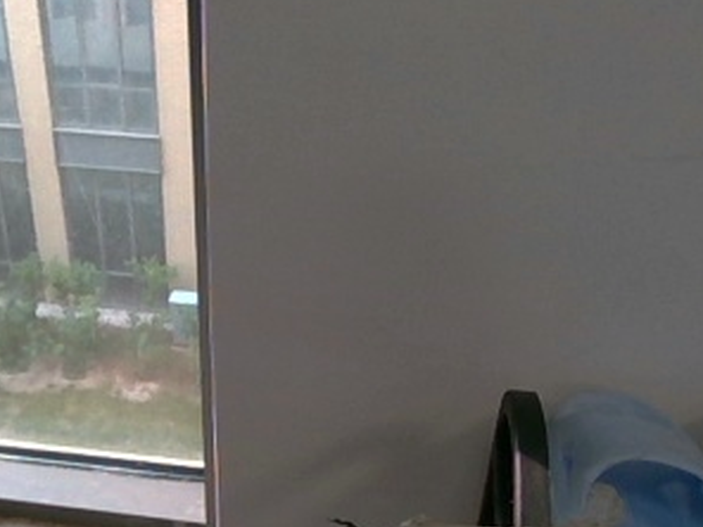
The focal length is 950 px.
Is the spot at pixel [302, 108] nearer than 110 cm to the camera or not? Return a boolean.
True

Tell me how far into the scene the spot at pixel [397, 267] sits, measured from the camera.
55.1 cm.

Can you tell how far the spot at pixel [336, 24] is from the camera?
49.3 cm.

